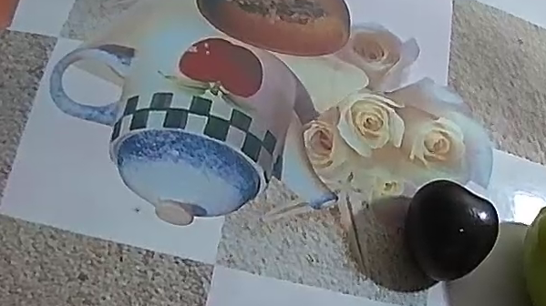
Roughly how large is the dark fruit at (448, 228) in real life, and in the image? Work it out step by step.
Physical size ≈ 2.7 cm
Edges: (424, 272), (470, 191)
Size in pixels = √((470 − 424)² + (272 − 191)²) = 93 px
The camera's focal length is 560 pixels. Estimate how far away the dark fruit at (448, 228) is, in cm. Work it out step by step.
Distance from the camera = focal length × physical size ÷ size in pixels = 560 × 2.7 ÷ 93 = 16.3 cm
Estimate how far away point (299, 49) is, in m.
0.181
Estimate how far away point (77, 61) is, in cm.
17.1
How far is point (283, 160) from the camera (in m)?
0.172
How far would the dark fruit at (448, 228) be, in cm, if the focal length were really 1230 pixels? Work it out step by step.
Distance from the camera = focal length × physical size ÷ size in pixels = 1230 × 2.7 ÷ 93 = 35.7 cm
